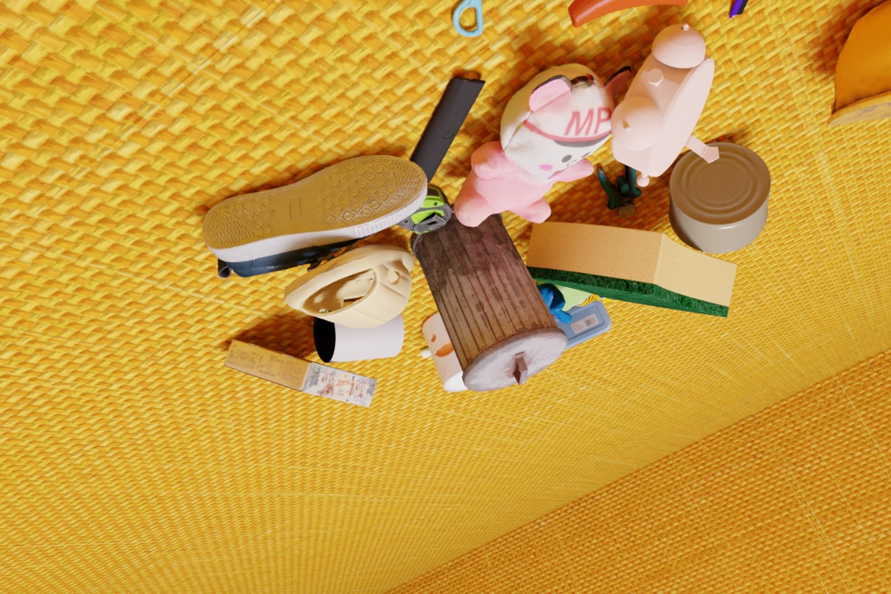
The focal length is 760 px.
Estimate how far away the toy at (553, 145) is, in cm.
78.9
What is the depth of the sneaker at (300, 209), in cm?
77.7
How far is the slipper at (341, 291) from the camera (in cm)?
84.0
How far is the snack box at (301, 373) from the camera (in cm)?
101.4
